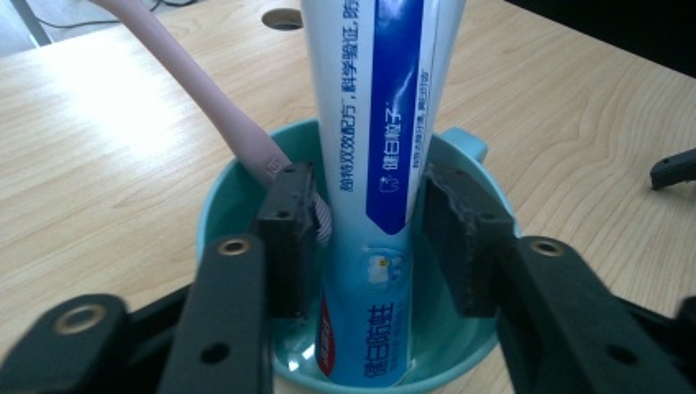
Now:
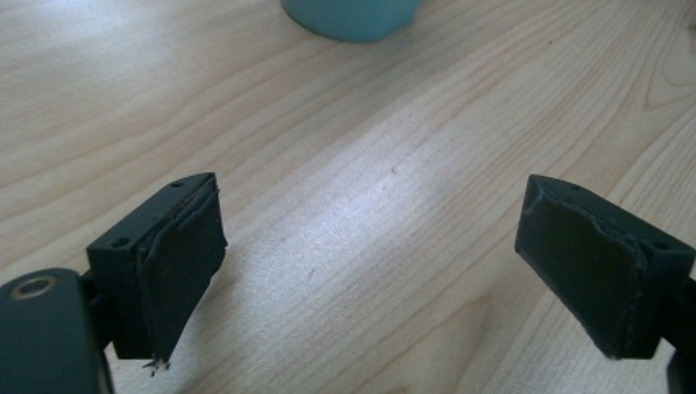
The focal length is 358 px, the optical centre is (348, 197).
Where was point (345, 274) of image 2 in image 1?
out of view
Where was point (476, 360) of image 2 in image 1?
out of view
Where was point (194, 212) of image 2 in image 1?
on the gripper
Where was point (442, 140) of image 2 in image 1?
out of view
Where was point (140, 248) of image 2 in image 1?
on the gripper
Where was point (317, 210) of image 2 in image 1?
out of view
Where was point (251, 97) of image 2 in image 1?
out of view
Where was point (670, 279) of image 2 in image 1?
on the gripper
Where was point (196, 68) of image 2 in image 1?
out of view
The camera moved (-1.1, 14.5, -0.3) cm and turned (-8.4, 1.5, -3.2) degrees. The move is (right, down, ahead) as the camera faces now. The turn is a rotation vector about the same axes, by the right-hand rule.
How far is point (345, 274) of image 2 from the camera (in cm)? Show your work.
Match in image 1: out of view, so can't triangulate
Depth ≈ 11.3 cm
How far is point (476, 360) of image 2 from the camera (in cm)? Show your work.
Match in image 1: out of view, so can't triangulate
Depth ≈ 10.6 cm
